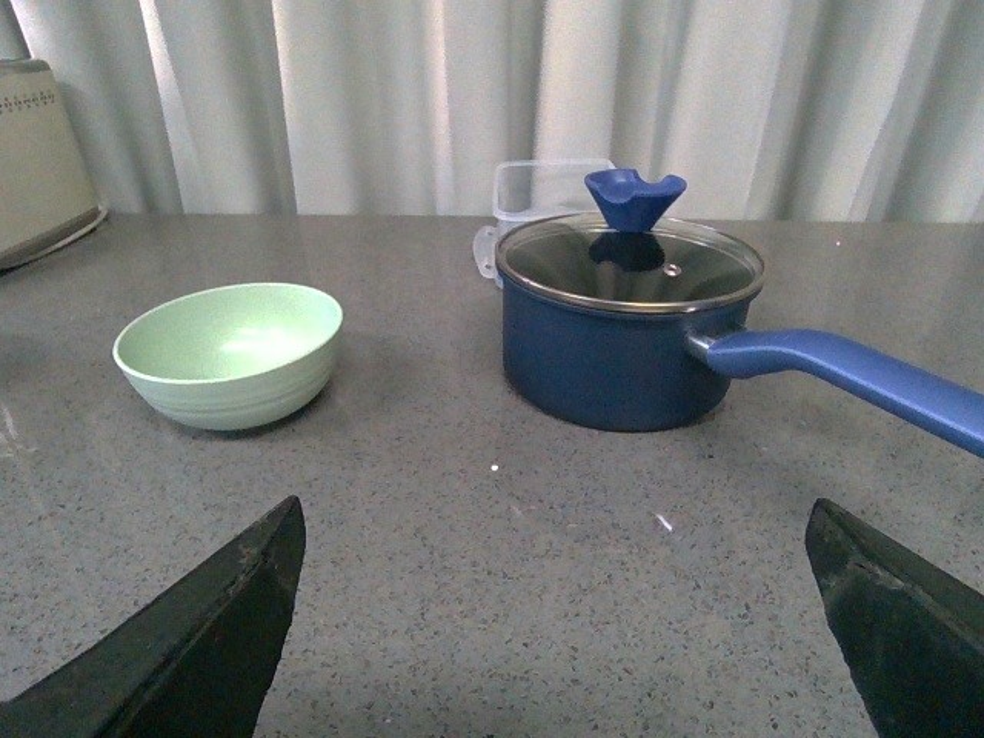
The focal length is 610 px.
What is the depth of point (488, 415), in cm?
40.2
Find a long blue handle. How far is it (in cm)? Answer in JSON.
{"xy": [851, 380], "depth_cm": 26.3}
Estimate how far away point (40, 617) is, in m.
0.267
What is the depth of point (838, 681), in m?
0.241
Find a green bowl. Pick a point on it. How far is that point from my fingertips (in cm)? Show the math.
Where the fingertips would meet: pixel (540, 514), depth ≈ 10.0 cm
Green bowl: pixel (231, 352), depth ≈ 43.6 cm
Forward = object depth - fingertip depth = 43.6 - 10.0 = 33.6 cm
Right of the fingertips ≈ -19.4 cm
Down from the fingertips ≈ -3.9 cm
Straight-line distance = √(forward² + right² + down²) = √(33.6² + (-19.4)² + (-3.9)²) = 39.0 cm
